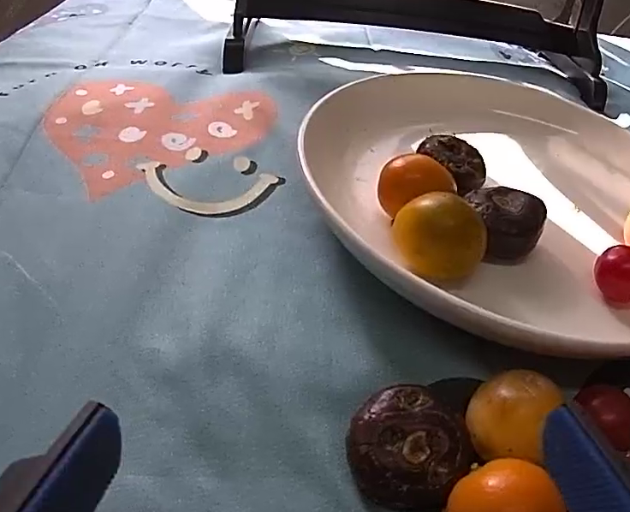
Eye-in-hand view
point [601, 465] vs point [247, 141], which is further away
point [247, 141]
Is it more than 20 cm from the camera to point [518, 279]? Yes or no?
yes
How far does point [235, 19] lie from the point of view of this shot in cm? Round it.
41
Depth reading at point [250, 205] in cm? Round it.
27
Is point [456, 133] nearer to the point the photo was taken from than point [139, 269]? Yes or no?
no
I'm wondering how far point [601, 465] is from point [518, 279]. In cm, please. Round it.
16
